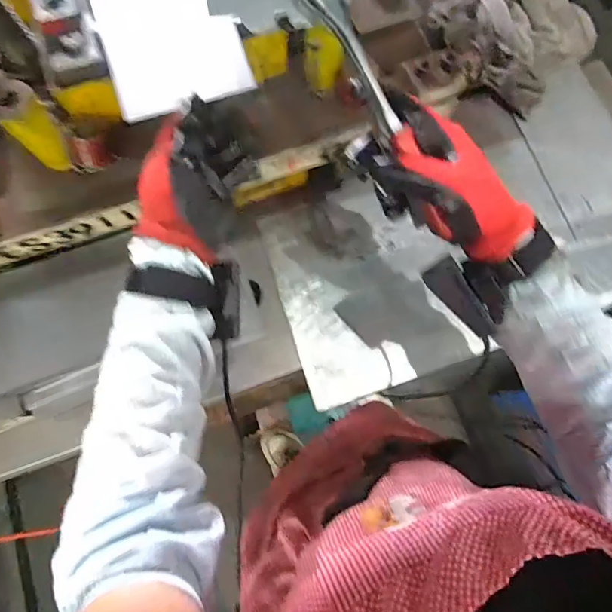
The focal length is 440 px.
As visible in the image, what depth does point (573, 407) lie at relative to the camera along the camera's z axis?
346mm

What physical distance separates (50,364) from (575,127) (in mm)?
781

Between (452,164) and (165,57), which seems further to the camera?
(165,57)

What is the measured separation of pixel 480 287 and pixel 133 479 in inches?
11.04

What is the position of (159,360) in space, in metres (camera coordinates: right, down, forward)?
(-0.104, 0.037, 0.319)

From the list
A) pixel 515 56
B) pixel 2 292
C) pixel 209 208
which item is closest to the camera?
pixel 209 208

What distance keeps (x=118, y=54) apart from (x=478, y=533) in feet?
1.520

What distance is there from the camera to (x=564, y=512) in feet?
0.810

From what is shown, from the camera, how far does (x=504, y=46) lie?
60.9 centimetres

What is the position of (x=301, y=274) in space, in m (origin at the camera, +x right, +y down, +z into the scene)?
(-0.007, -0.043, 0.581)

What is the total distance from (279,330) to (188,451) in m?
0.263

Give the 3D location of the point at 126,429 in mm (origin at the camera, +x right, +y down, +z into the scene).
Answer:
(-120, 81, 304)

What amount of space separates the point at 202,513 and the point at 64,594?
0.088m

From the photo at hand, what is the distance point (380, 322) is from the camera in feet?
1.890

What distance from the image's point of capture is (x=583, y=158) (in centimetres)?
62.4

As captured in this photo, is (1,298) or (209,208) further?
(1,298)

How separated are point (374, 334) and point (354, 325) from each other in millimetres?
27

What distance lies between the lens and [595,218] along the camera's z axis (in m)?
0.614

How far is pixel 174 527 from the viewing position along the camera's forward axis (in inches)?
11.76

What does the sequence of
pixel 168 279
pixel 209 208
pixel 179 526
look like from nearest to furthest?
pixel 179 526, pixel 168 279, pixel 209 208

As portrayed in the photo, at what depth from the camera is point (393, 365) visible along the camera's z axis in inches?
22.22

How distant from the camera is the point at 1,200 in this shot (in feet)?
1.439
